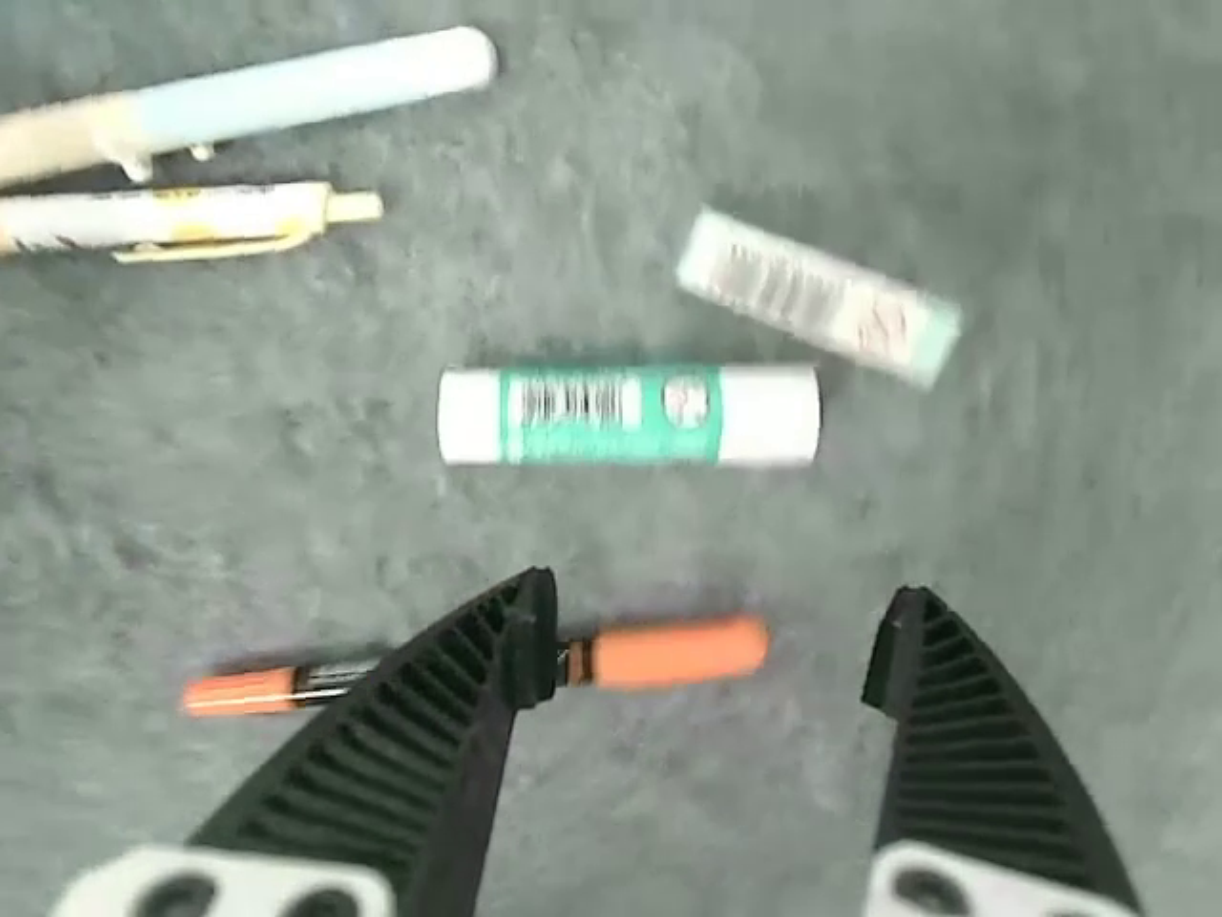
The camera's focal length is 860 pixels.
[request] What size is the small labelled block at (820,295) along its longest edge in cm? Tell me briefly.
[reply] Probably 6.1 centimetres.
[request] Jaw opening for the green-banded glue stick at (631,419) in cm? Tell me briefly.
[reply] About 2.1 centimetres, judging by the image.
[request] What length does the green-banded glue stick at (631,419) have in cm? Tell me briefly.
[reply] Roughly 8.3 centimetres.
[request] Determine the physical width of the small labelled block at (820,295). Answer in cm. Tell me briefly.
[reply] Around 1.8 centimetres across.
[request] Now find how far the orange marker at (611,656) is from the green-banded glue stick at (631,419). Answer in cm. Tell me briefly.
[reply] About 5.9 centimetres, straight-line.
